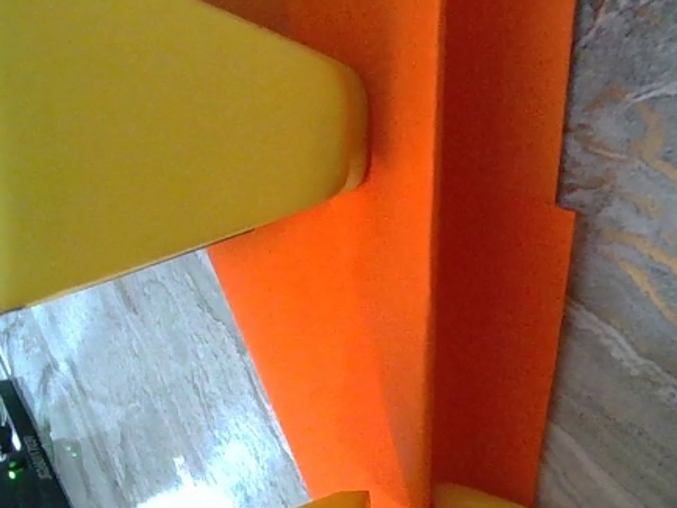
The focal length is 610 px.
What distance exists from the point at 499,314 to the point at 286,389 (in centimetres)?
6.3

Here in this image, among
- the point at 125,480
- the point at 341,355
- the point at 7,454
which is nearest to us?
the point at 341,355

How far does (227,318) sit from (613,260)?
10.4 centimetres

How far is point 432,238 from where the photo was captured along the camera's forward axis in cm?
8.1

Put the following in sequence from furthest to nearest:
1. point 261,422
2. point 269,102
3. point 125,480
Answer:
point 125,480
point 261,422
point 269,102

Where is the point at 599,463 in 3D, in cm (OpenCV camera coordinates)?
(3.2, 2.6, 7.2)

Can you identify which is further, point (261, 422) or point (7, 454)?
point (7, 454)

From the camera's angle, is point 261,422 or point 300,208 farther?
point 261,422

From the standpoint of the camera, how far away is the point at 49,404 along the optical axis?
1.157 feet

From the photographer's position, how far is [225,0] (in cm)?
12.4

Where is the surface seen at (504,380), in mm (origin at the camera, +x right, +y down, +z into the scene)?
(22, 17, 79)

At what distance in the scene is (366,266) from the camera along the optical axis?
9.6 centimetres

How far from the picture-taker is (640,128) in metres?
0.063

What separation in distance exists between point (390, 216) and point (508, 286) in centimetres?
2.0

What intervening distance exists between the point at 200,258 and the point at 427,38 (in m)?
0.099

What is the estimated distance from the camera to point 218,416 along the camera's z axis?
16.4 cm

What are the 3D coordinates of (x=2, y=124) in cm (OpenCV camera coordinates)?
(-2.8, -1.1, 5.4)

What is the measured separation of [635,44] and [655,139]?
10 millimetres

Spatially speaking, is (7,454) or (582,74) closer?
(582,74)

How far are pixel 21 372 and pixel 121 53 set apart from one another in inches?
16.14

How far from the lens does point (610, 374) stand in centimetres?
6.9

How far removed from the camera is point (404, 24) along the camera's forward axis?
8.0 cm

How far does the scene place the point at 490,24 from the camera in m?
0.074
